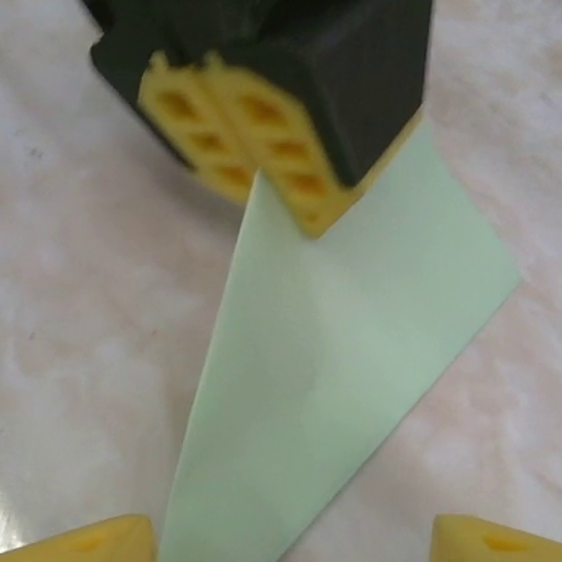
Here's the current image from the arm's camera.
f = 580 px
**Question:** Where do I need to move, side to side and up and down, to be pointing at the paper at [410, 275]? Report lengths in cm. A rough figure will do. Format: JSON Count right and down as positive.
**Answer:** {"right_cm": 4, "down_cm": 0}

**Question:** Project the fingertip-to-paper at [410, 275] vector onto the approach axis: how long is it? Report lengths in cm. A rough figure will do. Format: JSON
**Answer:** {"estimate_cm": 11}

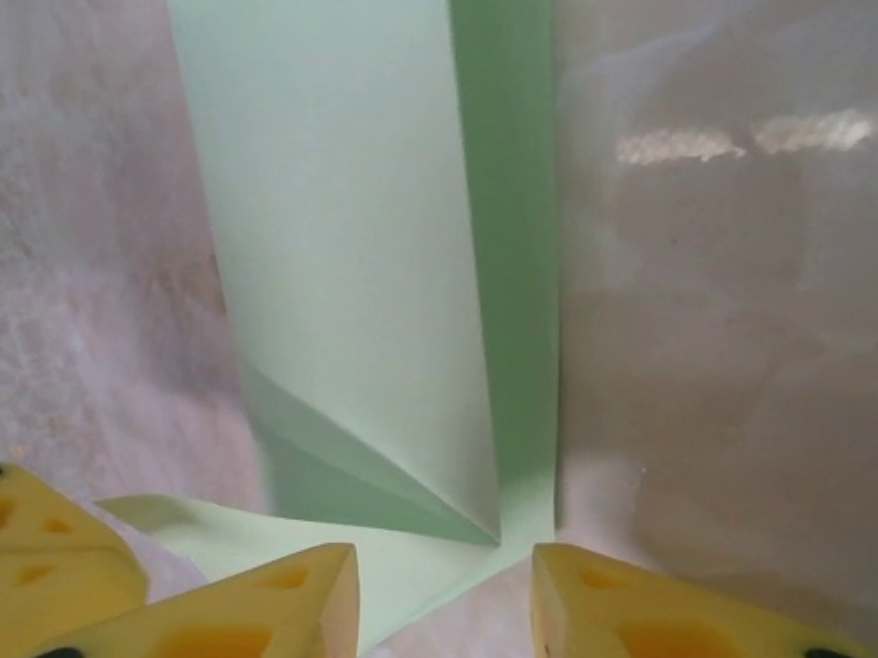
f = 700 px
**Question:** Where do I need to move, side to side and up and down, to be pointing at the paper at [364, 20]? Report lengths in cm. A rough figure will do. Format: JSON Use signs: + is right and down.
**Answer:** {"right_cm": -1, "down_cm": -7}

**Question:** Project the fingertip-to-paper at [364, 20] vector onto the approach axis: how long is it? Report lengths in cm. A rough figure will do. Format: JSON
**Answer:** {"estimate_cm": 4}

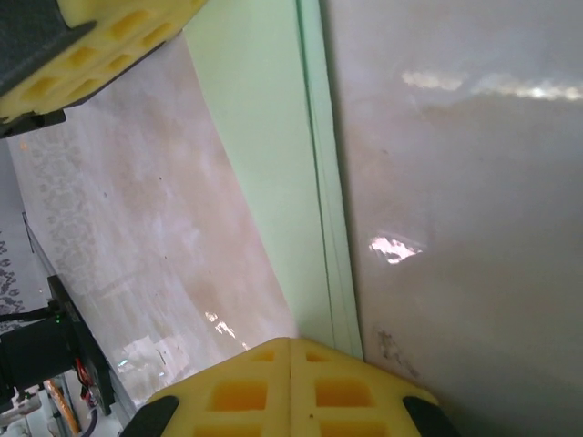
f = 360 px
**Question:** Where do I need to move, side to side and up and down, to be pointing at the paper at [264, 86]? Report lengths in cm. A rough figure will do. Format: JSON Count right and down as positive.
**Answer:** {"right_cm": -1, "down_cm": -7}

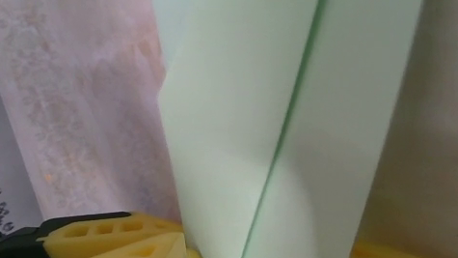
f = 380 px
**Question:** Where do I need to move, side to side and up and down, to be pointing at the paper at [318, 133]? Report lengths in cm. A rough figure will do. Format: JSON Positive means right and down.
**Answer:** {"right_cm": 2, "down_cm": -3}

